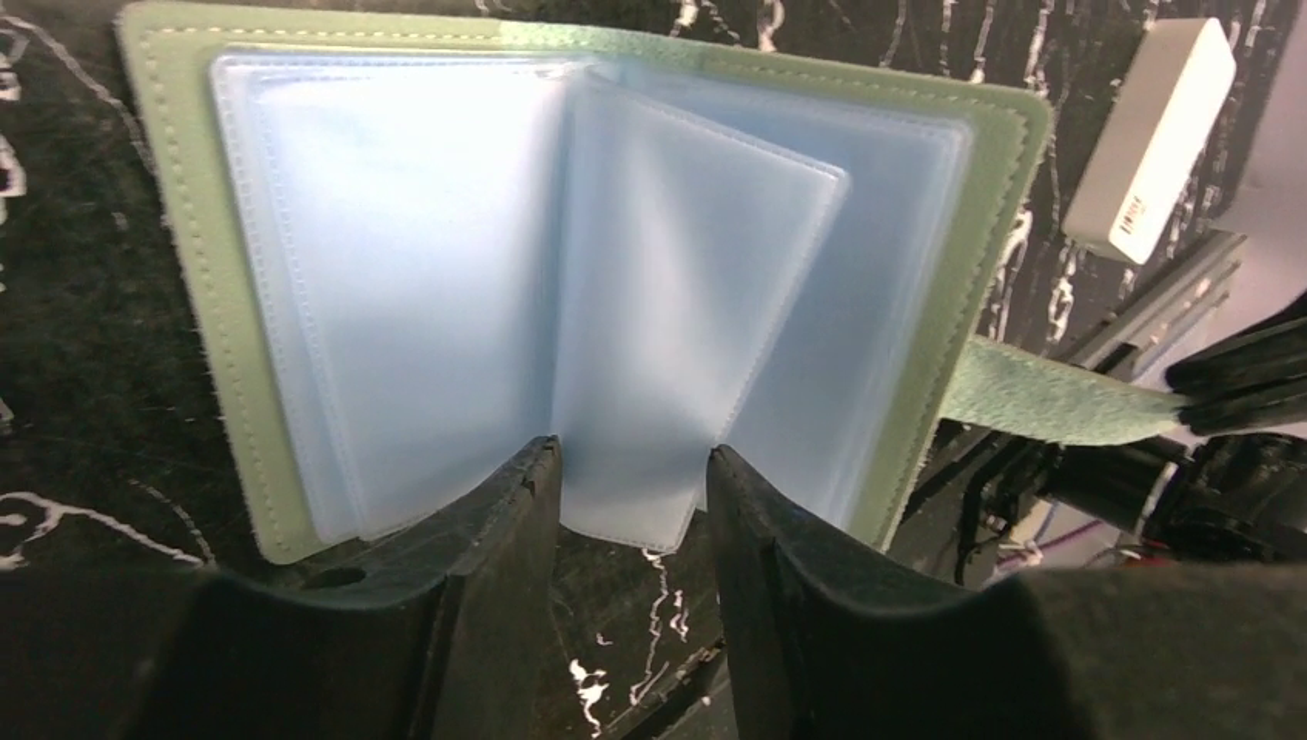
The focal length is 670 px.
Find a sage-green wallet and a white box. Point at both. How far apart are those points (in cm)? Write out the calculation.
Sage-green wallet: pixel (632, 242), depth ≈ 12.8 cm
White box: pixel (1178, 84), depth ≈ 29.8 cm
Gap across the image ≈ 26.7 cm
Depth gap = 29.8 - 12.8 = 17.0 cm
Distance = √(gap across the image² + depth gap²) = √(26.7² + 17.0²) = 31.7 cm
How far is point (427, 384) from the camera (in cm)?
14.1
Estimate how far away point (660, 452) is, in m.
0.15
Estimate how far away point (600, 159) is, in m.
0.13
